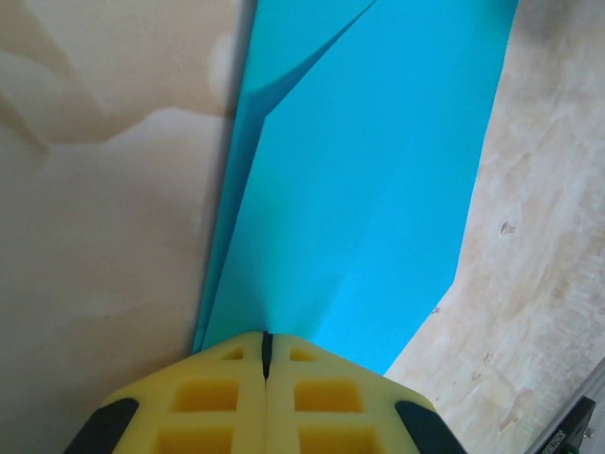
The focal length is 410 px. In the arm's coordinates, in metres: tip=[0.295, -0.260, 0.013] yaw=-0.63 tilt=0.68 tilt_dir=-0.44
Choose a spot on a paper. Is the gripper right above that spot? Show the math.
Paper: pixel (343, 259)
Where the gripper would land: (260, 351)
Offset right in the picture ≈ 0.023 m
Offset up in the picture ≈ 0.017 m
Picture right, in the arm's axes = (cos(yaw), sin(yaw)) = (cos(-0.63), sin(-0.63)) = (0.808, -0.589)
Picture up, in the arm's axes = (-sin(yaw), cos(yaw)) = (0.589, 0.808)
Move = offset right × picture right + offset up × picture up = 0.023 × (0.808, -0.589) + 0.017 × (0.589, 0.808) = (0.029, 0.000) m
Target = tip + move = (0.295, -0.260) + (0.029, 0.000) = (0.324, -0.260) m
Distance to move = √(0.029² + 0.000²) = 0.029 m
Lined up (within 0.02 m)? 0.029 ≥ 0.02, so no
